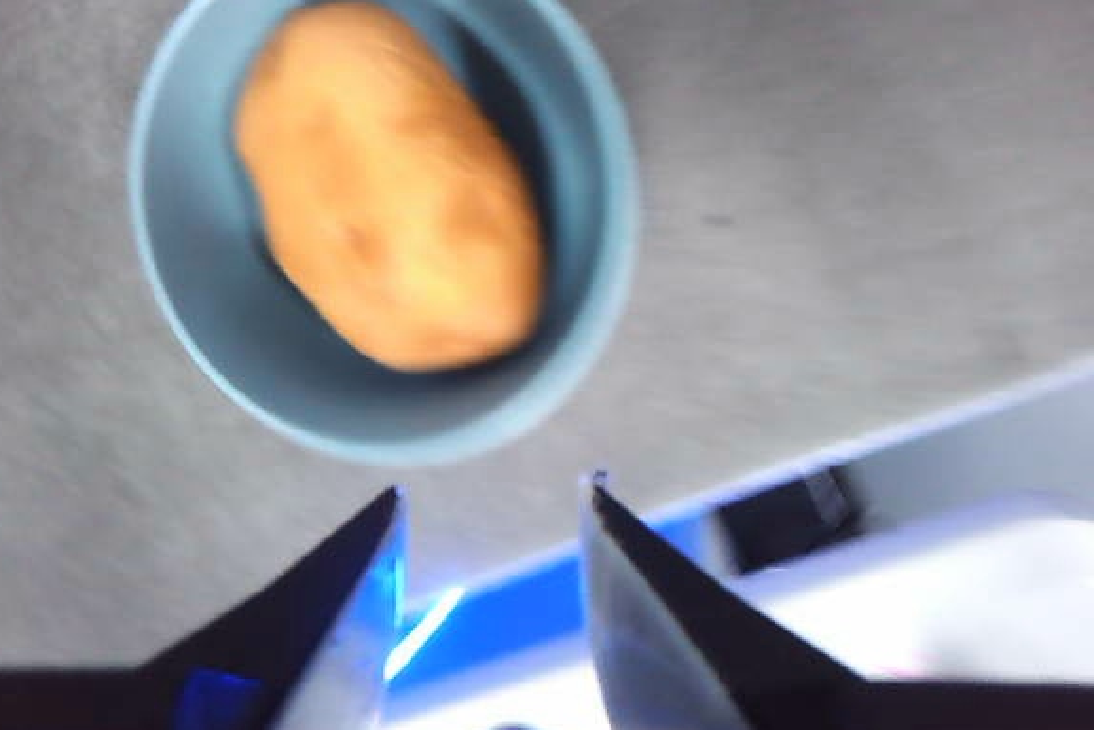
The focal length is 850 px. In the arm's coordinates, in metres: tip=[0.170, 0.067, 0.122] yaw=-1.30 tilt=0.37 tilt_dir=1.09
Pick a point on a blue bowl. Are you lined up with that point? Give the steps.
Blue bowl: at (203, 336)
Going straight down, the gripper lands at: (612, 381)
Gap right in the picture ≈ -0.103 m
Gap up in the picture ≈ 0.015 m
Picture right, in the arm's axes = (cos(yaw), sin(yaw)) = (cos(-1.30), sin(-1.30)) = (0.267, -0.964)
Picture up, in the arm's axes = (-sin(yaw), cos(yaw)) = (0.964, 0.267)
Move = gap right × picture right + gap up × picture up = -0.103 × (0.267, -0.964) + 0.015 × (0.964, 0.267) = (-0.013, 0.103) m
Goal = tip + move = (0.170, 0.067) + (-0.013, 0.103) = (0.157, 0.170) m
Distance to move = √((-0.013)² + 0.103²) = 0.104 m
Lined up (within 0.02 m)? 0.104 ≥ 0.02, so no
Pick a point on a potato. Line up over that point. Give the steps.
Potato: at (387, 182)
Going straight down, the gripper lands at: (612, 381)
Gap right in the picture ≈ -0.047 m
Gap up in the picture ≈ 0.055 m
Picture right, in the arm's axes = (cos(yaw), sin(yaw)) = (cos(-1.30), sin(-1.30)) = (0.267, -0.964)
Picture up, in the arm's axes = (-sin(yaw), cos(yaw)) = (0.964, 0.267)
Move = gap right × picture right + gap up × picture up = -0.047 × (0.267, -0.964) + 0.055 × (0.964, 0.267) = (0.040, 0.060) m
Goal = tip + move = (0.170, 0.067) + (0.040, 0.060) = (0.210, 0.127) m
Distance to move = √(0.040² + 0.060²) = 0.072 m
Lined up already (within 0.02 m)? 0.072 ≥ 0.02, so no
